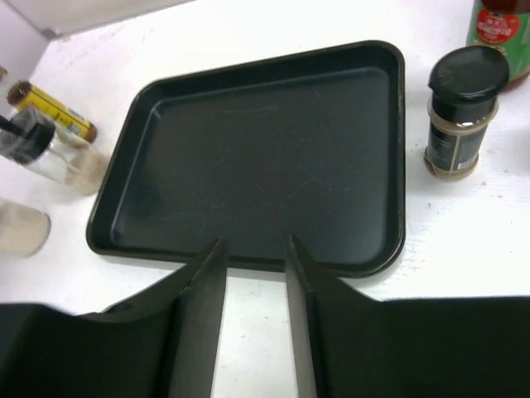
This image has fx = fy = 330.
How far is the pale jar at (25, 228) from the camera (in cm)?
44.2
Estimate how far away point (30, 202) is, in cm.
48.1
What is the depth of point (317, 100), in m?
0.35
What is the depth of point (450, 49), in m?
0.32
